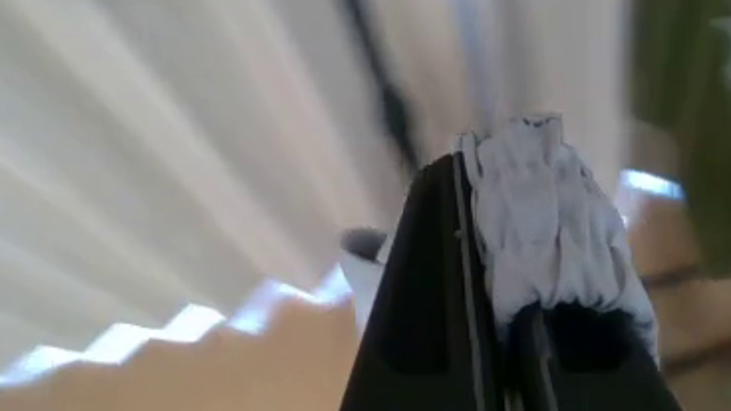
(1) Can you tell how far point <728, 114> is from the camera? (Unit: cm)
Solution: 60.2 centimeters
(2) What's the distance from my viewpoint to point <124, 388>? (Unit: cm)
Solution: 145.9 centimeters
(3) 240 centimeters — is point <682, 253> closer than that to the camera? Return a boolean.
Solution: true
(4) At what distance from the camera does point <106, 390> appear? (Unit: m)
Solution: 1.470 meters
